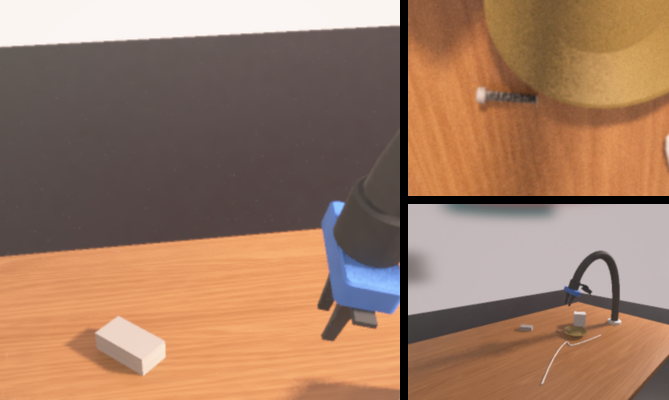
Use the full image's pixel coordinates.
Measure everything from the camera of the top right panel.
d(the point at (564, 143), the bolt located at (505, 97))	6.7 cm
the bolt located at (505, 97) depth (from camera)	30.1 cm
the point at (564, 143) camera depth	33.0 cm
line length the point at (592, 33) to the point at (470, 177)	17.9 cm
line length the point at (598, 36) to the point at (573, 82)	3.5 cm
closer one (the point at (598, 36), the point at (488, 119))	The point at (598, 36)
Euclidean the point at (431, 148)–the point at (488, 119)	6.7 cm
